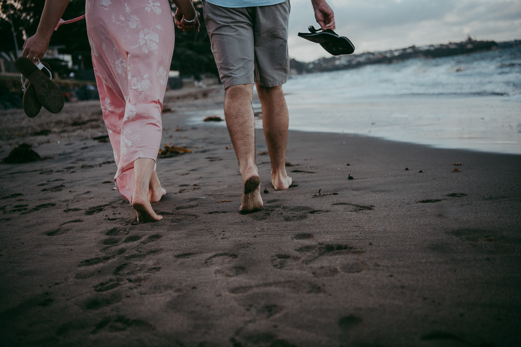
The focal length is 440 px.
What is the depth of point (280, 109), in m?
1.706
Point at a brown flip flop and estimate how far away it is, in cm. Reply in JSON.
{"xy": [41, 85], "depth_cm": 140.6}
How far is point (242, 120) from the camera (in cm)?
151.1
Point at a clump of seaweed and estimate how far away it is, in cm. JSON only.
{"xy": [172, 151], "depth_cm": 271.1}
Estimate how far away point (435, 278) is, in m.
0.976
